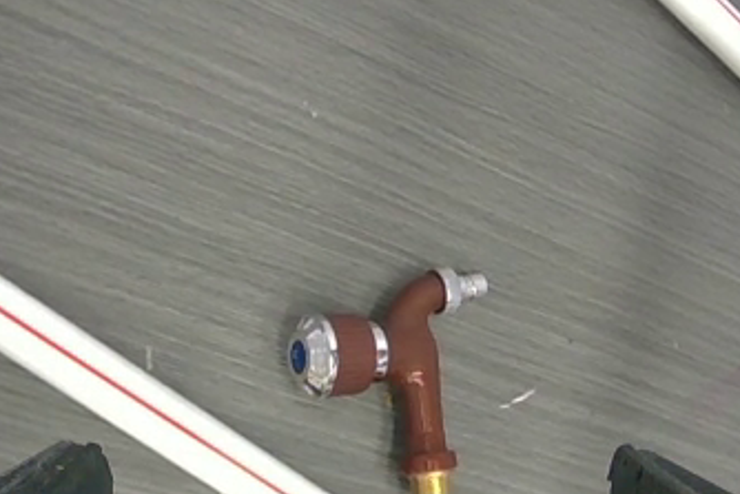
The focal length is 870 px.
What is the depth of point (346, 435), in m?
0.410
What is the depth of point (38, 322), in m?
0.335
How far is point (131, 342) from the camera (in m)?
0.376
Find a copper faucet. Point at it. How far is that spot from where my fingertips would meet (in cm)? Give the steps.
Where the fingertips would meet: pixel (356, 461), depth ≈ 14.9 cm
Copper faucet: pixel (342, 351), depth ≈ 37.6 cm
Forward = object depth − fingertip depth = 37.6 − 14.9 = 22.7 cm
Right of the fingertips ≈ -1.1 cm
Down from the fingertips ≈ -2.0 cm
Total distance = √(forward² + right² + down²) = √(22.7² + (-1.1)² + (-2.0)²) = 22.8 cm
